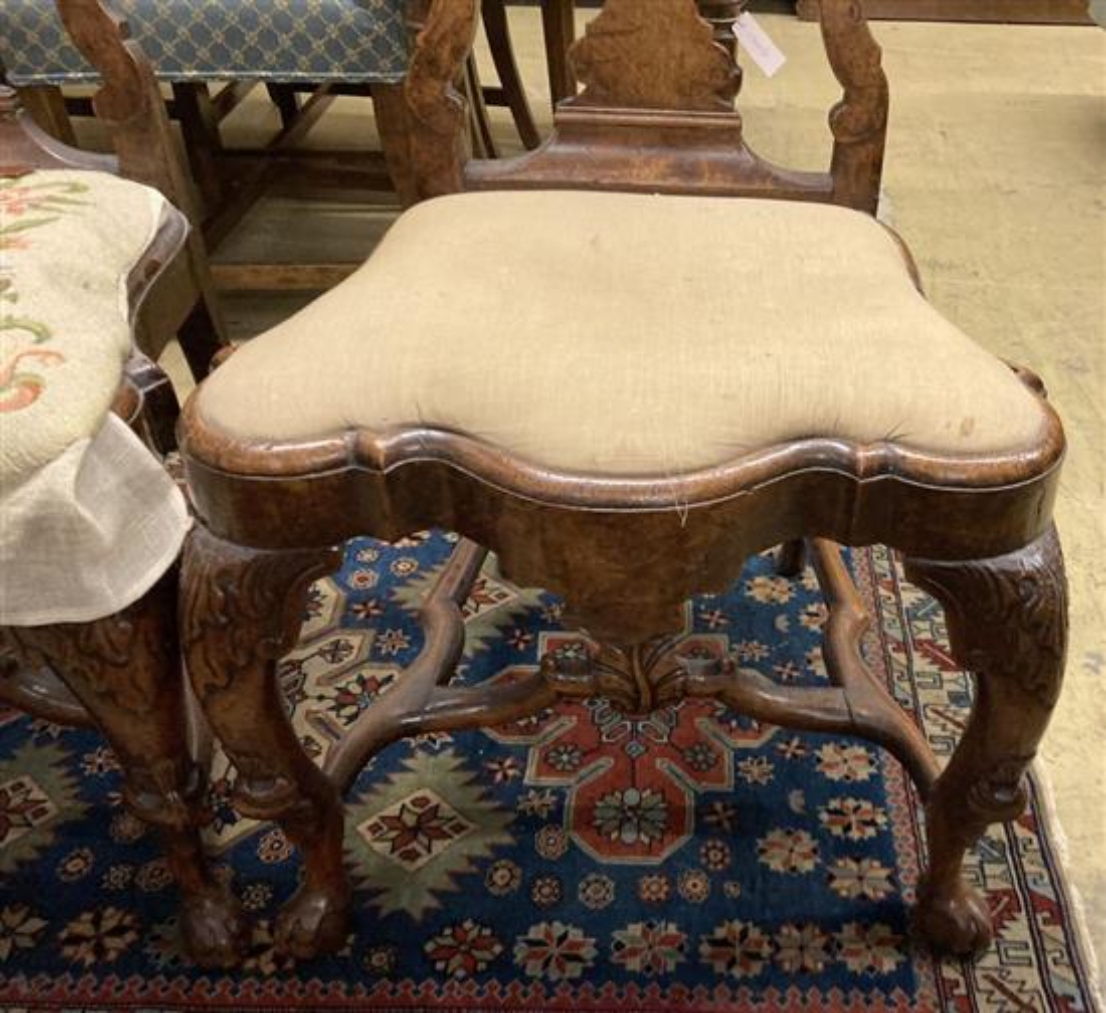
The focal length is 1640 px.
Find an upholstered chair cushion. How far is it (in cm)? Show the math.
Location: (630, 338)
Edge pixels: (232, 356), (1040, 404)
Apparent size = sqrt((1040 - 232)**2 + (404 - 356)**2) = 809 px
Real size ~ 53.4 cm
Depth = focal length * real size / apparent size = 1640 * 53.4 / 809 = 108.3 cm
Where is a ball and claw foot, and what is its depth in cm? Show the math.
Location: (954, 919)
Edge pixels: (919, 897), (990, 943)
Apparent size = sqrt((990 - 919)**2 + (943 - 897)**2) = 85 px
Real size ~ 6.7 cm
Depth = focal length * real size / apparent size = 1640 * 6.7 / 85 = 129.3 cm
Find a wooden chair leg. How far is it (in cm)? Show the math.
Location: (258, 720)
Edge pixels: (202, 527), (322, 949)
Apparent size = sqrt((322 - 202)**2 + (949 - 527)**2) = 439 px
Real size ~ 30.4 cm
Depth = focal length * real size / apparent size = 1640 * 30.4 / 439 = 113.6 cm
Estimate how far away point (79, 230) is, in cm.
122.7
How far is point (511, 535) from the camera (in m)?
1.057
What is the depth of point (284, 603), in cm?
110.5
